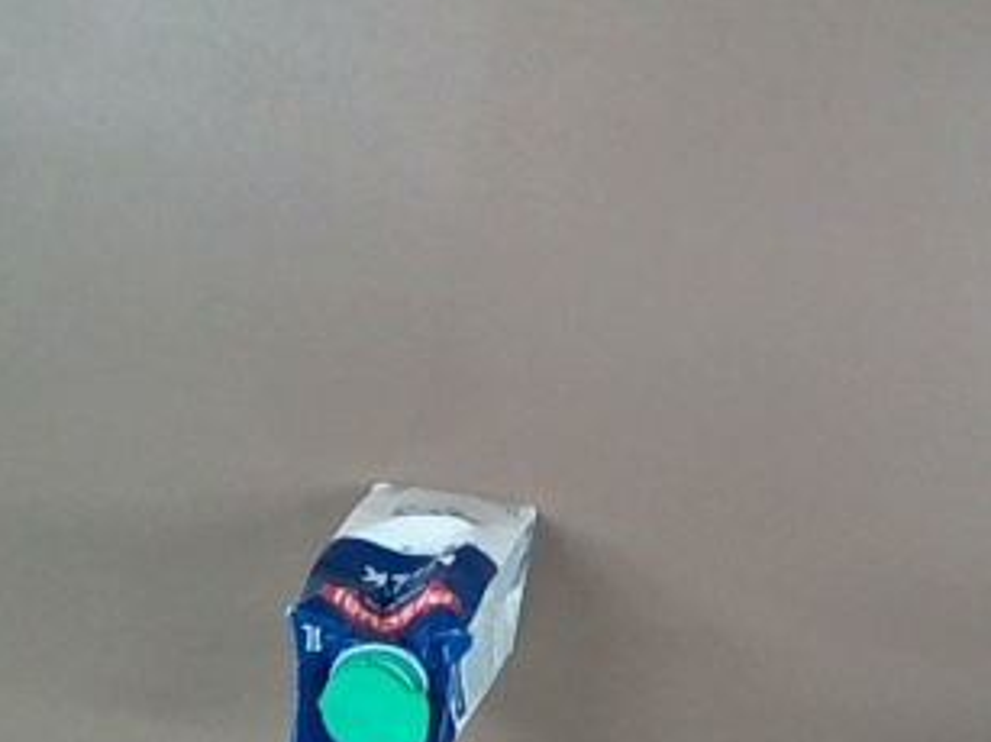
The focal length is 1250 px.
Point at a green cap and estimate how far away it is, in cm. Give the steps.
Position in the image: (379, 695)
Edges: (324, 716), (426, 686)
Apparent size = sqrt((426 - 324)^2 + (716 - 686)^2) = 106 px
Physical size: about 3.4 cm
Depth = focal length * physical size / apparent size = 1250 * 3.4 / 106 = 40.1 cm
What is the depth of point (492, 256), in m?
0.561
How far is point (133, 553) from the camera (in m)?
0.573
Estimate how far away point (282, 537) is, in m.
0.573
